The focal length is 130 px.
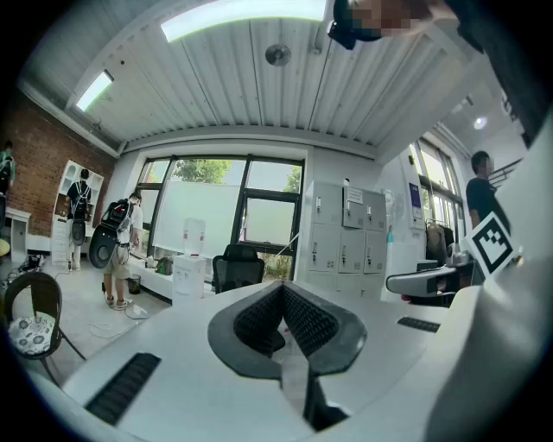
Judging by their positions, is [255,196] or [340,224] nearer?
[340,224]

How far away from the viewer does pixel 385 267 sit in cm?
115.8

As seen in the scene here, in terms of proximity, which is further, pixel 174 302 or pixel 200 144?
pixel 200 144

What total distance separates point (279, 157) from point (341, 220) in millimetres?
1521

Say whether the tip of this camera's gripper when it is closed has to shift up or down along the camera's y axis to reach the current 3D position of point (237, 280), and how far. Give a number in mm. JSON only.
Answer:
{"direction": "down", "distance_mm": 516}

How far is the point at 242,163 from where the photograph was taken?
2.121 m

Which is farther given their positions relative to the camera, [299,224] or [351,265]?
[299,224]

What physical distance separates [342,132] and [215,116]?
6.457 feet

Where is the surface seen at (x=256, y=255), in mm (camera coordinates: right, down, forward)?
(-225, 367, 1288)

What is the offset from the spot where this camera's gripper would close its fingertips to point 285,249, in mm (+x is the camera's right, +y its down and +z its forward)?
(96, 377, 1728)

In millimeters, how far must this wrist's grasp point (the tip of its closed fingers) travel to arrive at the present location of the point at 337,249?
1206

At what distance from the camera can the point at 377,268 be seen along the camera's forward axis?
1.140m

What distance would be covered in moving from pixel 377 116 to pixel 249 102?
5.669 feet

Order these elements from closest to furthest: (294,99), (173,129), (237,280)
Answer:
(237,280), (294,99), (173,129)

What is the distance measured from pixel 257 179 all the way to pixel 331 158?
1212 millimetres

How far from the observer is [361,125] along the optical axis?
4.753ft

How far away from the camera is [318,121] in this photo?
61.61 inches

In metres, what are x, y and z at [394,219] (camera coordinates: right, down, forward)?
(1.520, -0.004, 1.377)

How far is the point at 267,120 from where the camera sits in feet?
5.463

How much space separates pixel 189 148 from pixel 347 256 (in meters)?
2.877

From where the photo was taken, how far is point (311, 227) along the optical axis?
47.00 inches

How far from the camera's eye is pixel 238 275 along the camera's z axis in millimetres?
1162

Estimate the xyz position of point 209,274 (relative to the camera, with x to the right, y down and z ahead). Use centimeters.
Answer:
(-107.7, 85.1, 182.1)

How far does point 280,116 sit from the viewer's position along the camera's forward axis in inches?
62.30

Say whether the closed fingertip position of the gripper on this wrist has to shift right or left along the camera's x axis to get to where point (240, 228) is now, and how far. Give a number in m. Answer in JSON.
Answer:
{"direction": "left", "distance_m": 0.567}

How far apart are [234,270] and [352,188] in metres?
1.454

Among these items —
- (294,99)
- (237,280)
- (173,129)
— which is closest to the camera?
(237,280)
